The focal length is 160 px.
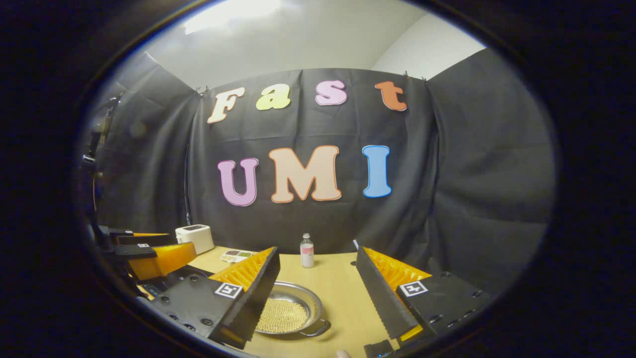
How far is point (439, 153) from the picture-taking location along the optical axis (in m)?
0.743

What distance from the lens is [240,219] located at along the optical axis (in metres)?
0.835

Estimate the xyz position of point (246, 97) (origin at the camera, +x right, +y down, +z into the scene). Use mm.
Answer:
(-475, -639, 837)

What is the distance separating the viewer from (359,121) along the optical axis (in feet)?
2.614

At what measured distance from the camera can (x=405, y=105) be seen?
77.2 centimetres

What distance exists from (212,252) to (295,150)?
0.808 metres

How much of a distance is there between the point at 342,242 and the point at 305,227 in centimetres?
22.4

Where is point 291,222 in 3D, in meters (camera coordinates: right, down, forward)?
(-0.142, 0.238, 0.827)

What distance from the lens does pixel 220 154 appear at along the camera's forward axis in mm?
837

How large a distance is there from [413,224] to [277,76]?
1.373 m

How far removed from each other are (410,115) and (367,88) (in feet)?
1.057

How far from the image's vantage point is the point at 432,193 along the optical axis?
0.768 meters

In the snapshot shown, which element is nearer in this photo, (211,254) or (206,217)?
(211,254)

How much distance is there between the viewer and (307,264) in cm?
64.8

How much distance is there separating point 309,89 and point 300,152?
1.528 feet

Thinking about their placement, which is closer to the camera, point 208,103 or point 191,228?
point 191,228

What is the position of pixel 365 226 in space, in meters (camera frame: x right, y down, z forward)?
(0.257, 0.265, 0.813)

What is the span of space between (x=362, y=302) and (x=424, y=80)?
1.492m

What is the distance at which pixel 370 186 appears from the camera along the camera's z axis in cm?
79.7

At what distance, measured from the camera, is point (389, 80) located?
0.784 metres
